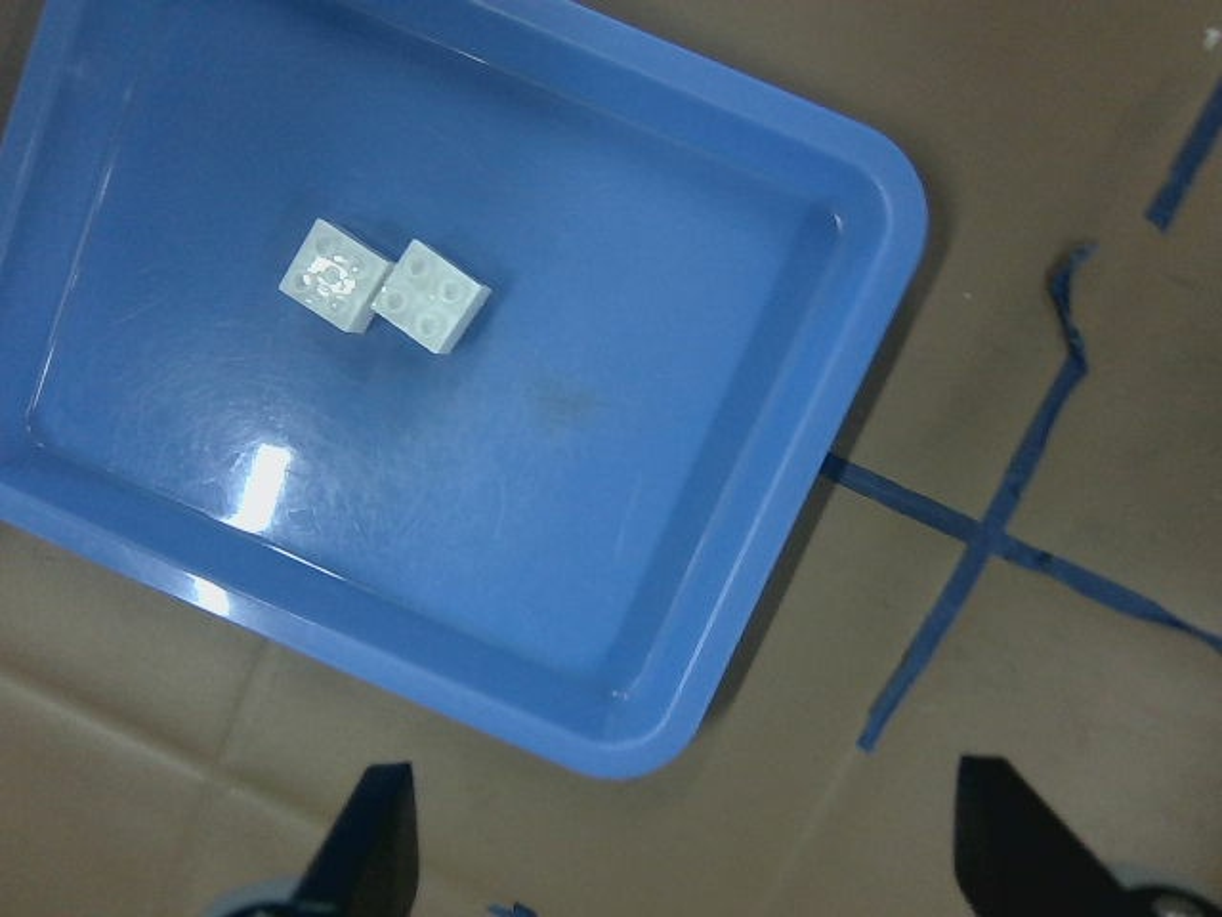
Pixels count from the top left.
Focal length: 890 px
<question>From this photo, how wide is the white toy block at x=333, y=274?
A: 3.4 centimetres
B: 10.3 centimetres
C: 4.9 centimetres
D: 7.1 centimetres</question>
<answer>A</answer>
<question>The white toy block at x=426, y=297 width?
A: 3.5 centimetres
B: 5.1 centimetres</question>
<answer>A</answer>
